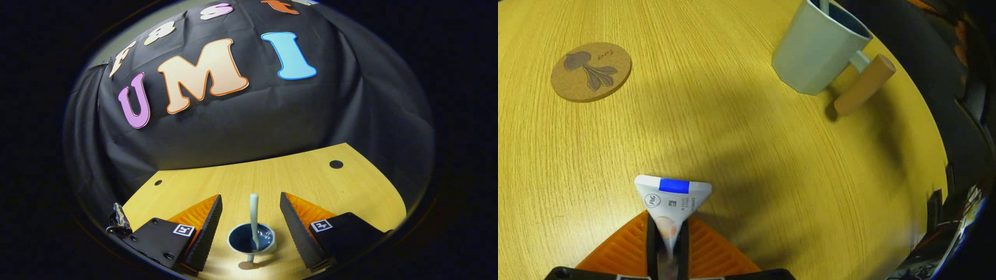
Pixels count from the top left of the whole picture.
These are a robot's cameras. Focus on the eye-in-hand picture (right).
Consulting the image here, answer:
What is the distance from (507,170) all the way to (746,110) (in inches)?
9.02

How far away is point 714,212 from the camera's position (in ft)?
0.517

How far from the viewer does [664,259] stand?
103 millimetres

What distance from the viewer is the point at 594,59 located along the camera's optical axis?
170mm

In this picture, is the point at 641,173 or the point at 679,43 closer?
the point at 641,173

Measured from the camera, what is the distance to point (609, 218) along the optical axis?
0.125 m

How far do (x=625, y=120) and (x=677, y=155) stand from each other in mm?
56

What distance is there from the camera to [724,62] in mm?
228

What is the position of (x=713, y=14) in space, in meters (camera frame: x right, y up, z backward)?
(-0.033, 0.205, -0.270)

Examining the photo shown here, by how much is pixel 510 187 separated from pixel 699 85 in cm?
20.7

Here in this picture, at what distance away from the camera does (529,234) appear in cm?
8.9

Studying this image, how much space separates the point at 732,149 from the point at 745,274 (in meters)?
0.122

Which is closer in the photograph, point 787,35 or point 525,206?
point 525,206

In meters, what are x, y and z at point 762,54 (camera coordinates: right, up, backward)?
(0.025, 0.116, -0.254)

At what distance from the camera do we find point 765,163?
19.0cm

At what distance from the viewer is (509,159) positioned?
3.99 inches
